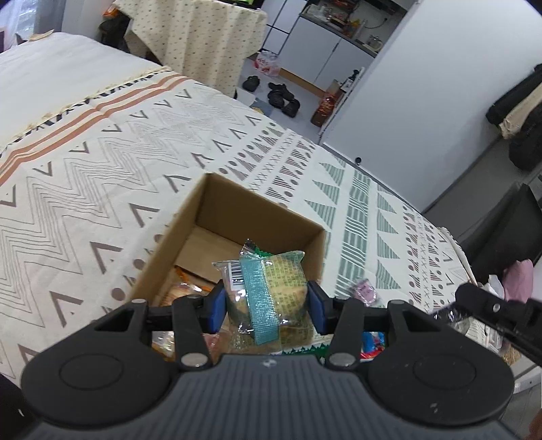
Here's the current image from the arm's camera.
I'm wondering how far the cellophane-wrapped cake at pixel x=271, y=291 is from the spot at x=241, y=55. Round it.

90 cm

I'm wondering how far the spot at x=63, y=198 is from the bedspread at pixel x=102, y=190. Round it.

6 cm

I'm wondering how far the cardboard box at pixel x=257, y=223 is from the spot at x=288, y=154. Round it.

31 cm

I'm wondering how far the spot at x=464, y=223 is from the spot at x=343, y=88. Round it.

120 cm

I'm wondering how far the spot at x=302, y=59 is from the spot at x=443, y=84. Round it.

159 cm

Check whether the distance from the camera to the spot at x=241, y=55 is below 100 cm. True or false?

true

